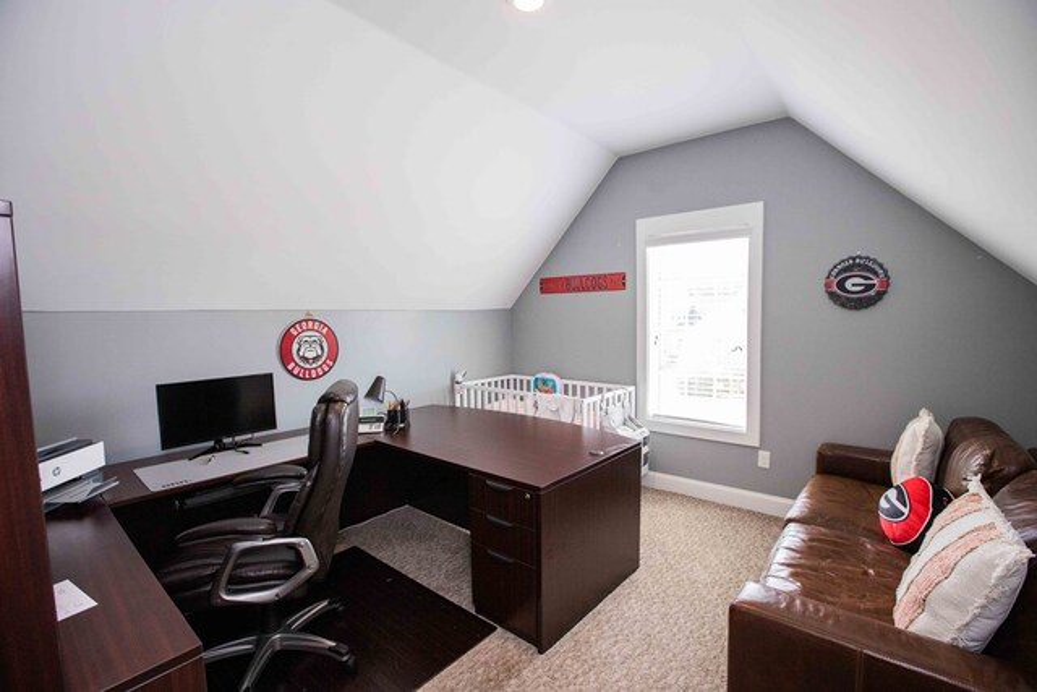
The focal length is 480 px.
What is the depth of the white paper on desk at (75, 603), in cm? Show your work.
Opposite edges: (56, 619), (96, 602)
Real size ≈ 11.7 cm
Size in the image = √((96 − 56)² + (619 − 602)²) = 43 px
Depth = focal length × real size ÷ size in the image = 480 × 11.7 ÷ 43 = 130.6 cm
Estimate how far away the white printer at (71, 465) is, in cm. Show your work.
Opposite edges: (38, 471), (104, 450)
Real size ≈ 29.0 cm
Size in the image = √((104 − 38)² + (471 − 450)²) = 69 px
Depth = focal length × real size ÷ size in the image = 480 × 29.0 ÷ 69 = 201.7 cm
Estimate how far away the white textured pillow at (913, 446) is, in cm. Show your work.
Opposite edges: (923, 408), (902, 481)
Real size ≈ 37.6 cm
Size in the image = √((923 − 902)² + (481 − 408)²) = 76 px
Depth = focal length × real size ÷ size in the image = 480 × 37.6 ÷ 76 = 237.5 cm
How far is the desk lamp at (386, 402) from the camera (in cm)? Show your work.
Opposite edges: (382, 375), (382, 432)
Real size ≈ 36.1 cm
Size in the image = 432 − 375 = 57 px
Depth = focal length × real size ÷ size in the image = 480 × 36.1 ÷ 57 = 304.0 cm
